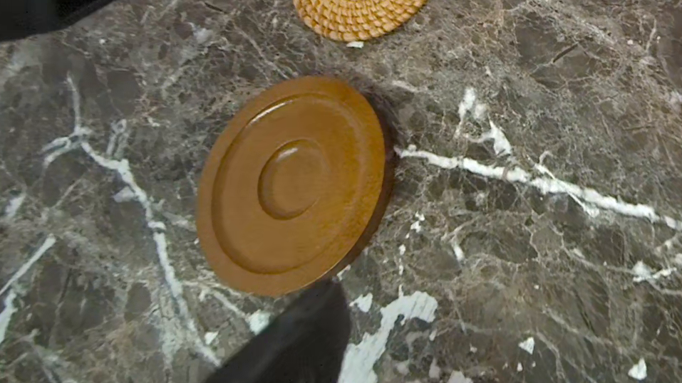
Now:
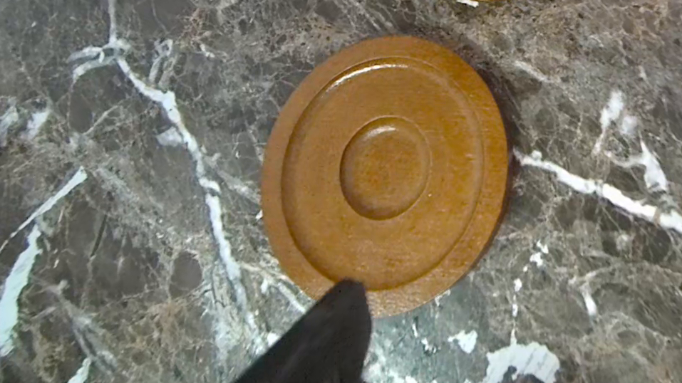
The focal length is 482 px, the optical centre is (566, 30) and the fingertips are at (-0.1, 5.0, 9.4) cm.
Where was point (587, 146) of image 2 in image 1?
[450, 133]
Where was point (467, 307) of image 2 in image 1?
[363, 276]
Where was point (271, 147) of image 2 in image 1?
[203, 181]
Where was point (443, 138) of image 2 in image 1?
[337, 147]
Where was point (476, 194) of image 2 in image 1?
[362, 183]
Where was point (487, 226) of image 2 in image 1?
[370, 204]
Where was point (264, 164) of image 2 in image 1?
[198, 197]
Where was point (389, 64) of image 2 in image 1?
[292, 99]
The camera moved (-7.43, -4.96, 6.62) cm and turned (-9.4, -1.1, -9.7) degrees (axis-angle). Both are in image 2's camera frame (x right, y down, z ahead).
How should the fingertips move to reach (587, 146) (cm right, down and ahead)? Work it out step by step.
Same point in image 1: (450, 133)
Lens distortion: small
With the camera's turn undone = (450, 133) rotated by (9.4, 1.1, 9.7) degrees = (453, 33)
Shift in x = 453 − 587 = -134 px
Pixels from centre = 453 − 566 = -113 px
Depth = (focal length × move right − pixels from centre × move ahead) / shift = (482 × (-7.43) − (-113) × 6.62) / (-134) = (-3581.26 − (-748.06)) / (-134) = -2833.2 / (-134) = 21.1 cm
Right of the camera ≈ 0.9 cm
Down from the camera ≈ 4.7 cm
Offset = (right, down, depth) − fingertips = (0.9, 4.7, 21.1) − (-0.1, 5.0, 9.4) = (1.0, -0.3, 11.7) cm
Would closing now pinch that exact spot? no
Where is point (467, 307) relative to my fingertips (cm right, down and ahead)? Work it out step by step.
Same point in image 1: (363, 276)
Lens distortion: small
With the camera's turn undone = (363, 276) rotated by (9.4, 1.1, 9.7) degrees = (356, 149)
Shift in y = 149 − 307 = -158 px
Pixels from centre = 149 − 30 = 119 px
Depth = (focal length × move down − pixels from centre × move ahead) / shift = (482 × (-4.96) − 119 × 6.62) / (-158) = (-2390.72 − 787.78) / (-158) = -3178.5 / (-158) = 20.1 cm
Right of the camera ≈ -4.2 cm
Down from the camera ≈ 10.8 cm
Offset = (right, down, depth) − fingertips = (-4.2, 10.8, 20.1) − (-0.1, 5.0, 9.4) = (-4.1, 5.8, 10.7) cm
Would closing now pinch that exact spot? no
